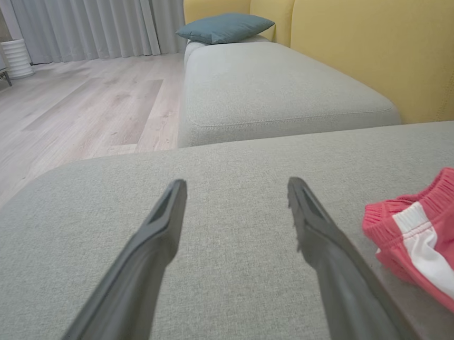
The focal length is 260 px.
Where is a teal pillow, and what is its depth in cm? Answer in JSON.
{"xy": [224, 26], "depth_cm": 155.3}
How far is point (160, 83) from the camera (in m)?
2.181
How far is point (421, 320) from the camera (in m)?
0.175
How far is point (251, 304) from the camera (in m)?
0.192
